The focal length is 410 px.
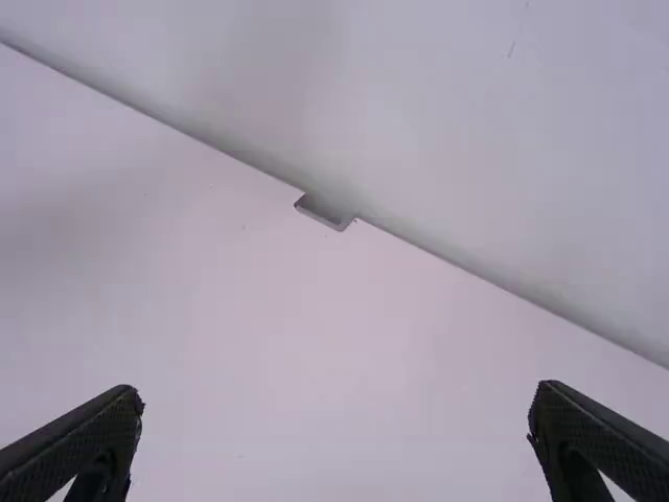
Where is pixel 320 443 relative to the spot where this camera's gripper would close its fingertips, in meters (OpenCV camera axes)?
(-0.012, 0.100, 0.198)

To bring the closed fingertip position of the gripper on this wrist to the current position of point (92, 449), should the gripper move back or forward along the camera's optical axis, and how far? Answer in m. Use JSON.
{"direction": "back", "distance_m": 0.018}

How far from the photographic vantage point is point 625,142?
304mm

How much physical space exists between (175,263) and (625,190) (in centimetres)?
39.0

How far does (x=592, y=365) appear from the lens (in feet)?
1.22

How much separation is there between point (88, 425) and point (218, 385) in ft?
0.81

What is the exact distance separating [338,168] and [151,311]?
245mm

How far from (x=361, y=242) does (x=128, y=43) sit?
393 mm

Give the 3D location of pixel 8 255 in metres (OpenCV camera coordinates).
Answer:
(-0.291, 0.000, 0.361)

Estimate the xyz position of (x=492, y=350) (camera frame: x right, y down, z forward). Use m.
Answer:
(0.141, 0.085, 0.367)

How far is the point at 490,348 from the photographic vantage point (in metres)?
0.37

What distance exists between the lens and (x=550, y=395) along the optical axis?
0.285 ft

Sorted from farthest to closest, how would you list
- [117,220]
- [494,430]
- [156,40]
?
1. [156,40]
2. [117,220]
3. [494,430]

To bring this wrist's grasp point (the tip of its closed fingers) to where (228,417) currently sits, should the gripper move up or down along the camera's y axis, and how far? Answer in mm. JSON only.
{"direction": "down", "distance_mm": 82}

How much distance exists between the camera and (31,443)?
0.216ft

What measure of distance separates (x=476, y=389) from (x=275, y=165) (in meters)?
0.34

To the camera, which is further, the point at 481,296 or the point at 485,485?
the point at 481,296

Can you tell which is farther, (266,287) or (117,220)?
(117,220)

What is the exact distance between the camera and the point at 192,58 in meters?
0.47

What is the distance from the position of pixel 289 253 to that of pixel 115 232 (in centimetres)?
16.9

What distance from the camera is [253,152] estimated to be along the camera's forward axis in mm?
515

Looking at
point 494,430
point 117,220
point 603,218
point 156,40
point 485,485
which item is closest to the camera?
point 485,485

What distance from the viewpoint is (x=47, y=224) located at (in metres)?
0.39

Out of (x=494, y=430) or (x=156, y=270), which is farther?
(x=156, y=270)

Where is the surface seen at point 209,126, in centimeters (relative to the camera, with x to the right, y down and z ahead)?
(-16.3, -16.7, 52.7)

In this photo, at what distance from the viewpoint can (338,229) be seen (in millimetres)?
444

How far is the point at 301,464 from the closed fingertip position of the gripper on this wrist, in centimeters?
21.7
